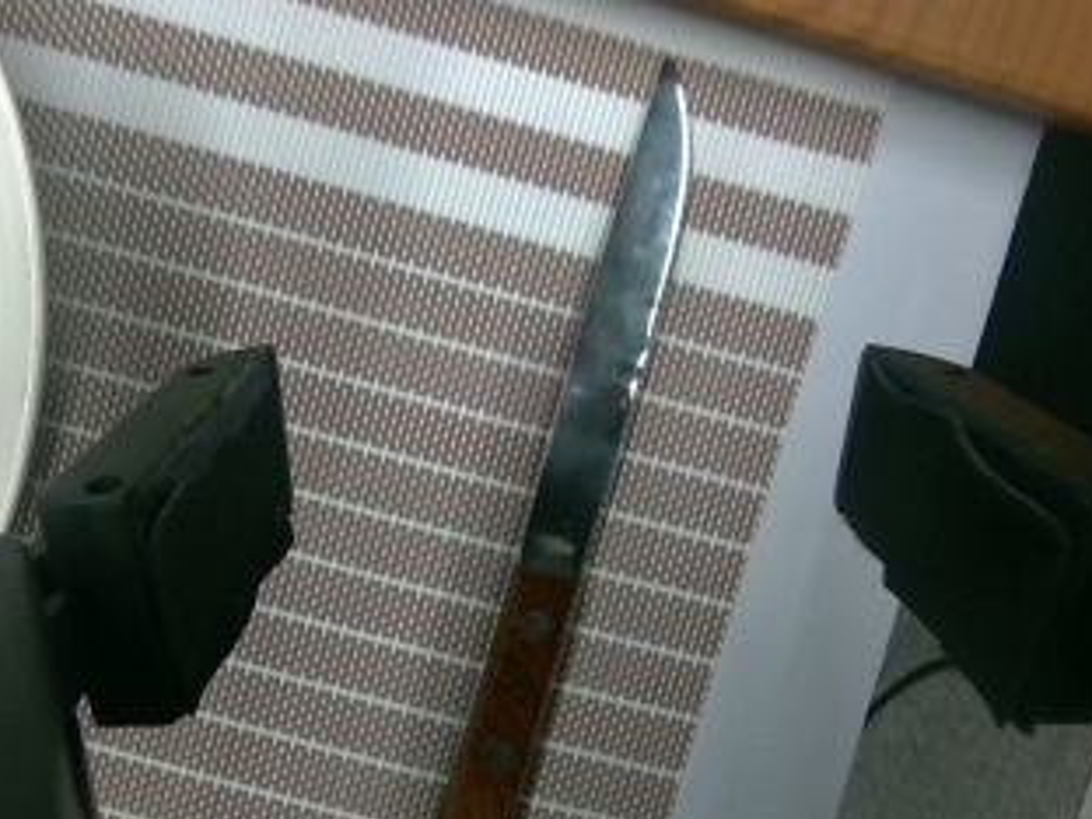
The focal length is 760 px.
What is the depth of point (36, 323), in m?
0.124
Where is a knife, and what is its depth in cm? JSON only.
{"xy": [593, 474], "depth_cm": 15.3}
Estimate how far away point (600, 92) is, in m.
0.154
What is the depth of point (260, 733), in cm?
15.9
